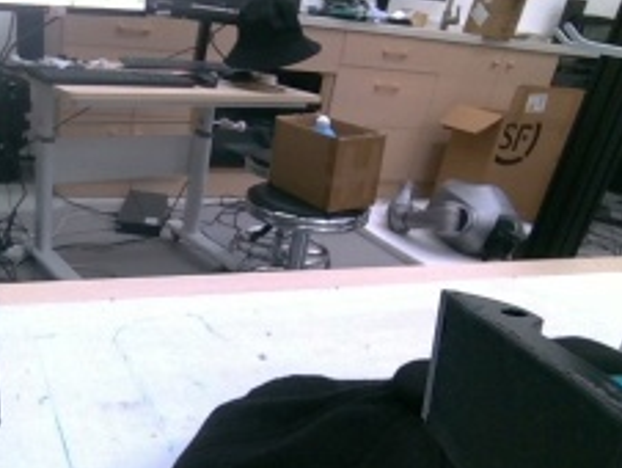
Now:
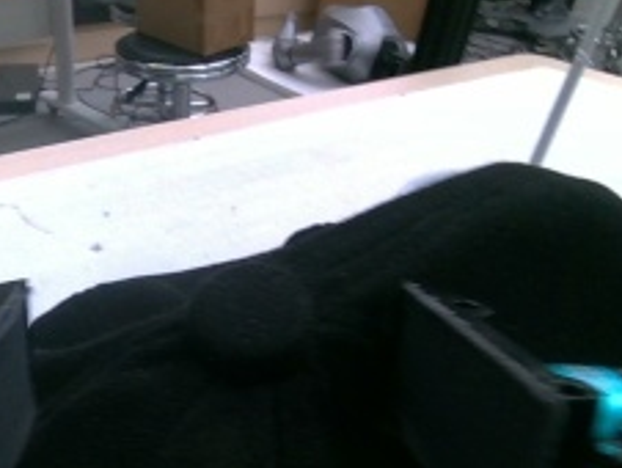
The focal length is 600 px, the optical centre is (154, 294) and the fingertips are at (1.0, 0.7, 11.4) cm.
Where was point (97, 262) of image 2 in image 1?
[264, 367]
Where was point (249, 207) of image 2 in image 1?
[379, 347]
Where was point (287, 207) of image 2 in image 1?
[409, 352]
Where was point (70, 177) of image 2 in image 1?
[239, 302]
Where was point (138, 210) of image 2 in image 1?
[293, 335]
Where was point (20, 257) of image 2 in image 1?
[207, 354]
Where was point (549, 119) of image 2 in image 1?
out of view
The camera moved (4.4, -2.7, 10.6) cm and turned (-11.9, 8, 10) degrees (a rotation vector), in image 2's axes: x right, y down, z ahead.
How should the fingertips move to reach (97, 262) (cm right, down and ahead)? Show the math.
In image 1: (264, 367)
Lens distortion: small
With the camera's turn undone = (264, 367) rotated by (11.9, -8, -10) degrees = (179, 230)
Shift in x = 179 - 97 = 82 px
Pixels from centre = 179 - 154 = 25 px
Depth = (focal length * move right - pixels from centre * move ahead) / shift = (600 * 4.4 - 25 * 10.6) / 82 = (2640 - 265) / 82 = 2375 / 82 = 29.0 cm
Right of the camera = (x - centre x) * depth / focal length = (97 - 154) * 29.0 / 600 = -2.8 cm
Down from the camera = (y - centre y) * depth / focal length = (262 - 294) * 29.0 / 600 = -1.5 cm
From the fingertips = (right, down, depth) - fingertips = (-2.8, -1.5, 29.0) - (1.0, 0.7, 11.4) = (-3.8, -2.2, 17.6) cm
Would the fingertips close on that exact spot? no
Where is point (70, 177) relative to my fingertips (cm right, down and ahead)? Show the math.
In image 1: (239, 302)
Lens distortion: small
With the camera's turn undone = (239, 302) rotated by (11.9, -8, -10) degrees = (145, 169)
Shift in x = 145 - 70 = 75 px
Pixels from centre = 145 - 154 = -9 px
Depth = (focal length * move right - pixels from centre * move ahead) / shift = (600 * 4.4 - (-9) * 10.6) / 75 = (2640 - (-95.4)) / 75 = 2735.4 / 75 = 36.5 cm
Right of the camera = (x - centre x) * depth / focal length = (70 - 154) * 36.5 / 600 = -5.1 cm
Down from the camera = (y - centre y) * depth / focal length = (177 - 294) * 36.5 / 600 = -7.1 cm
From the fingertips = (right, down, depth) - fingertips = (-5.1, -7.1, 36.5) - (1.0, 0.7, 11.4) = (-6.1, -7.8, 25.1) cm
Would the fingertips close on that exact spot? no
